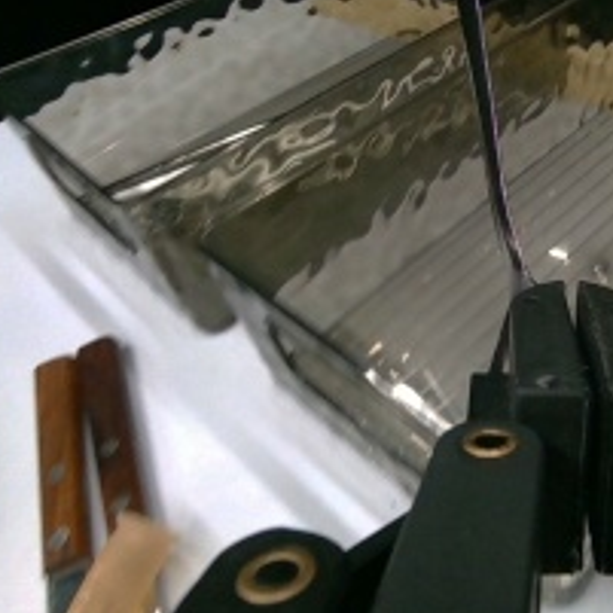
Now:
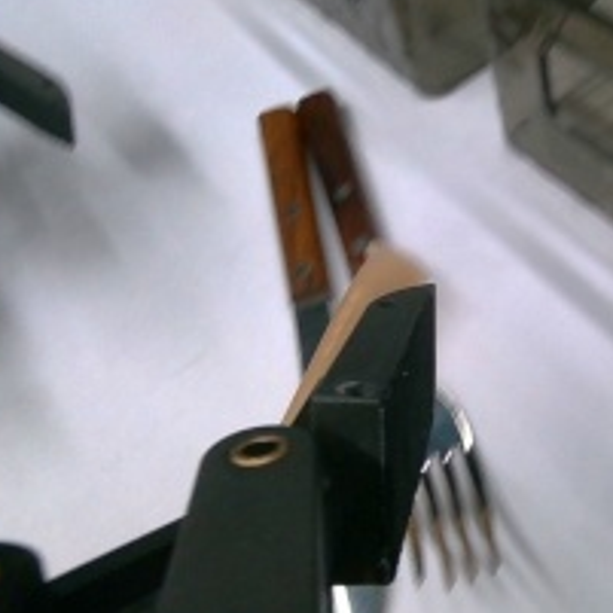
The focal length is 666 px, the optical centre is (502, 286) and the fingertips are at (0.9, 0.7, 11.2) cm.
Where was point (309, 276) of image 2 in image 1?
[65, 544]
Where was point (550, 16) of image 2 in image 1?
[256, 299]
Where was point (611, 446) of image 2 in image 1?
out of view
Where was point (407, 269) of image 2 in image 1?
[151, 548]
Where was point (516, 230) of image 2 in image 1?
[277, 467]
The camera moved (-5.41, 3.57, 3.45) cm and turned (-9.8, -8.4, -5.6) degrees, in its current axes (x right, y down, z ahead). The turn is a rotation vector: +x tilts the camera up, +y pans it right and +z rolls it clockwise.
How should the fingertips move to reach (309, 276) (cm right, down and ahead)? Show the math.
Same point in image 1: (65, 544)
Lens distortion: small
Without the rotation = (65, 544) rotated by (9.8, 8.4, 5.6) degrees = (193, 372)
Disparity in x = 193 - 309 = -116 px
Pixels from centre = 193 - 502 = -309 px
Depth = (focal length * move right - pixels from centre * move ahead) / disparity = (666 * (-5.41) - (-309) * 3.45) / (-116) = (-3603.06 - (-1066.05)) / (-116) = -2537.01 / (-116) = 21.9 cm
Right of the camera = (x - centre x) * depth / focal length = (309 - 502) * 21.9 / 666 = -6.3 cm
Down from the camera = (y - centre y) * depth / focal length = (276 - 286) * 21.9 / 666 = -0.3 cm
From the fingertips = (right, down, depth) - fingertips = (-6.3, -0.3, 21.9) - (0.9, 0.7, 11.2) = (-7.2, -1.0, 10.7) cm
Between the fingers? no
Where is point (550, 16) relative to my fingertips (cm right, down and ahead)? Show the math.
Same point in image 1: (256, 299)
Lens distortion: small
Without the rotation = (256, 299) rotated by (9.8, 8.4, 5.6) degrees = (365, 167)
Disparity in x = 365 - 550 = -185 px
Pixels from centre = 365 - 502 = -137 px
Depth = (focal length * move right - pixels from centre * move ahead) / disparity = (666 * (-5.41) - (-137) * 3.45) / (-185) = (-3603.06 - (-472.65)) / (-185) = -3130.41 / (-185) = 16.9 cm
Right of the camera = (x - centre x) * depth / focal length = (550 - 502) * 16.9 / 666 = 1.2 cm
Down from the camera = (y - centre y) * depth / focal length = (16 - 286) * 16.9 / 666 = -6.9 cm
From the fingertips = (right, down, depth) - fingertips = (1.2, -6.9, 16.9) - (0.9, 0.7, 11.2) = (0.3, -7.6, 5.7) cm
Between the fingers? no
